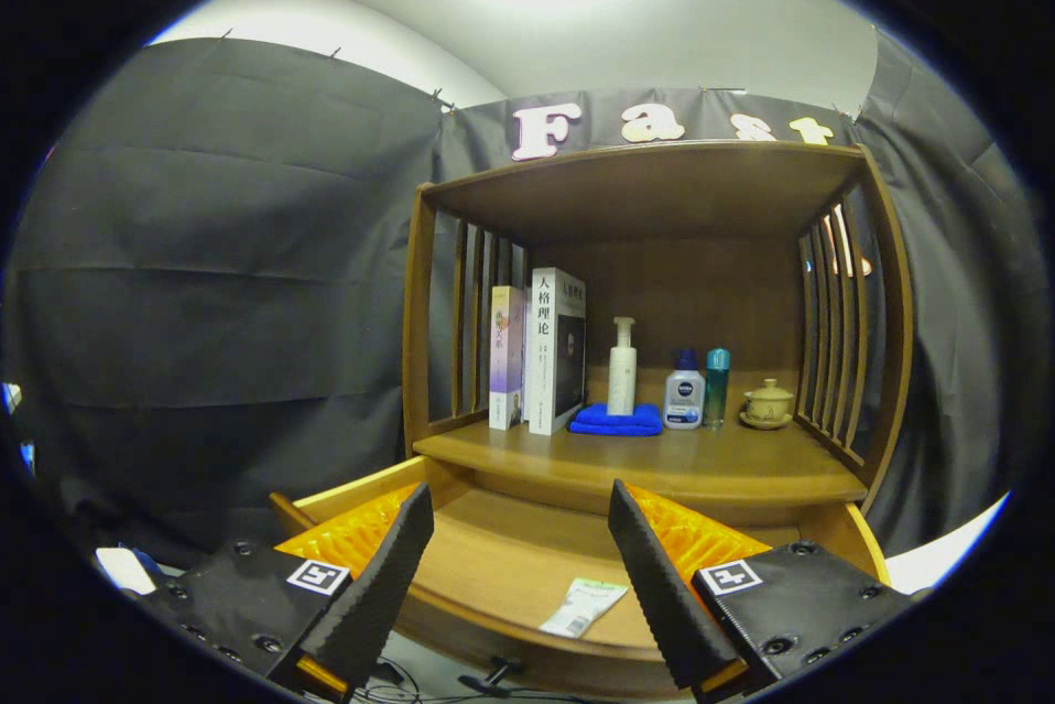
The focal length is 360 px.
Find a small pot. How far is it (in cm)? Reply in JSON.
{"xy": [768, 401], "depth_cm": 45.6}
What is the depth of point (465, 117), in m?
1.313
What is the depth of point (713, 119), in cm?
102.6
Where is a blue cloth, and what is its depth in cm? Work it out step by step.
Location: (640, 423)
Edge pixels: (574, 419), (661, 420)
Size in pixels = sqrt((661 - 574)**2 + (420 - 419)**2) = 87 px
Actual size ~ 12.8 cm
Distance = focal length * actual size / size in pixels = 360 * 12.8 / 87 = 53.0 cm
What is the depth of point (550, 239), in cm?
66.8
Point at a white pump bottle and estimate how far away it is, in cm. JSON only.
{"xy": [621, 355], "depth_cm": 55.7}
